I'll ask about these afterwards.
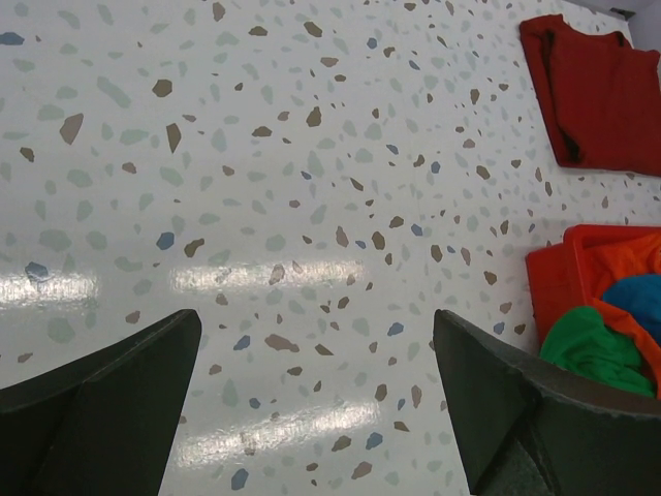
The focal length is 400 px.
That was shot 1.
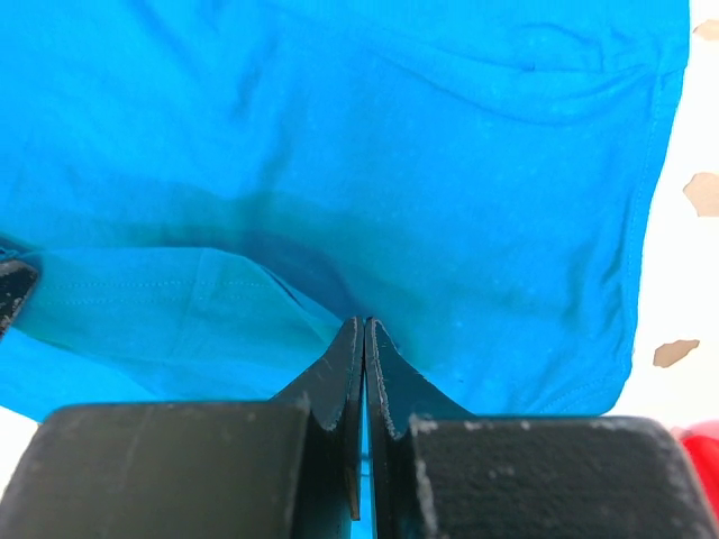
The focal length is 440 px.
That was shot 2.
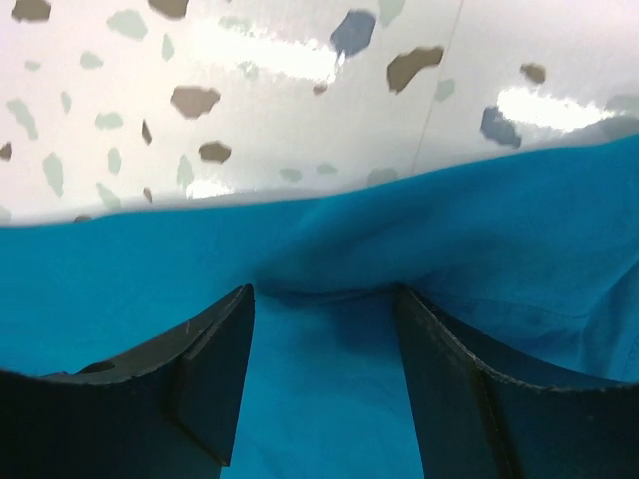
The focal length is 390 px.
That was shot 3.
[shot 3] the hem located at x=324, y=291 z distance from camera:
15.7 centimetres.
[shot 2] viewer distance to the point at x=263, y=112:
18.6 centimetres.
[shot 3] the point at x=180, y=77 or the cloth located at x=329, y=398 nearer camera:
The point at x=180, y=77.
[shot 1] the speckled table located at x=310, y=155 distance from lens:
39.1 centimetres.
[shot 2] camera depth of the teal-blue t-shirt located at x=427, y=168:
18.3 centimetres.
